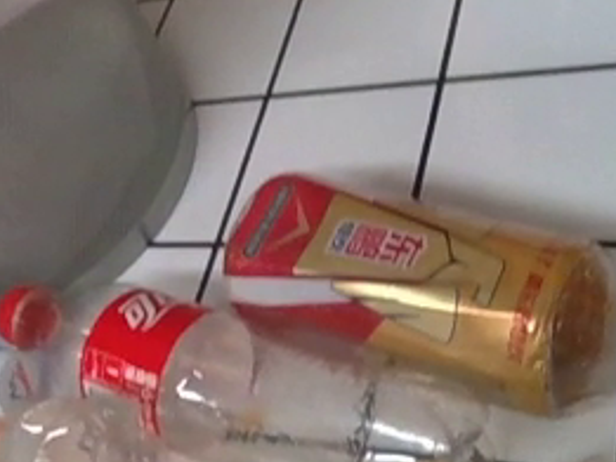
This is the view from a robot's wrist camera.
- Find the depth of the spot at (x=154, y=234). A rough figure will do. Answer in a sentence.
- In camera coordinates, the spot at (x=154, y=234) has a depth of 19 inches.
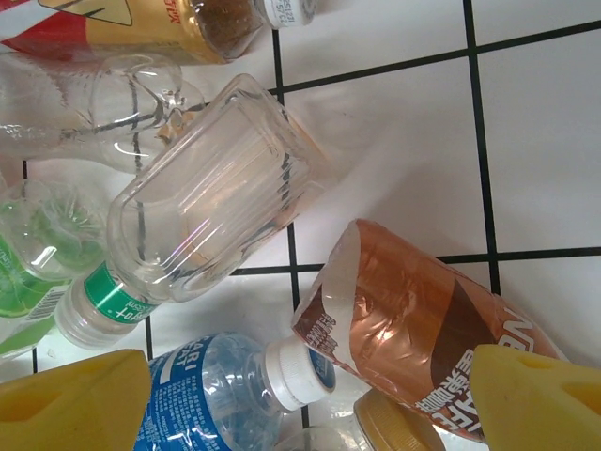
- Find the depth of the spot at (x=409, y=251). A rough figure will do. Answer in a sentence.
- In camera coordinates, the spot at (x=409, y=251) has a depth of 6 inches.
